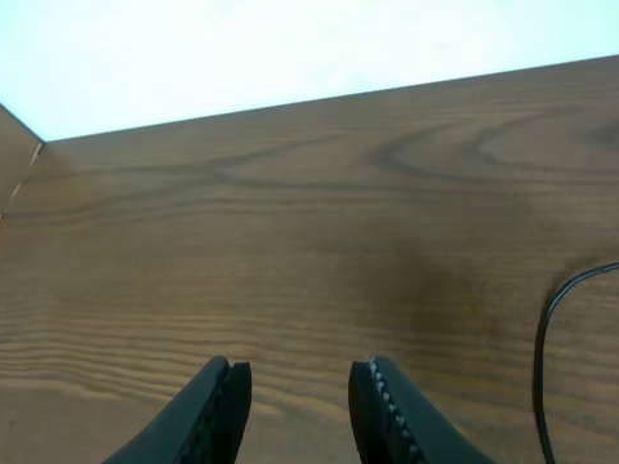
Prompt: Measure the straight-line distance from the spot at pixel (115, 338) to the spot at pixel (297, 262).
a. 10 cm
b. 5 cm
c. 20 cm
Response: c

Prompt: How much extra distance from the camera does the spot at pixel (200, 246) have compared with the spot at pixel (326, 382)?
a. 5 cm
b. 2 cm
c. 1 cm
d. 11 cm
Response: d

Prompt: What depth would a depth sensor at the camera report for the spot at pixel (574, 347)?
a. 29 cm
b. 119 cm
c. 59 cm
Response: a

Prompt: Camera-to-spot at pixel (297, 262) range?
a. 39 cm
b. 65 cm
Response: a

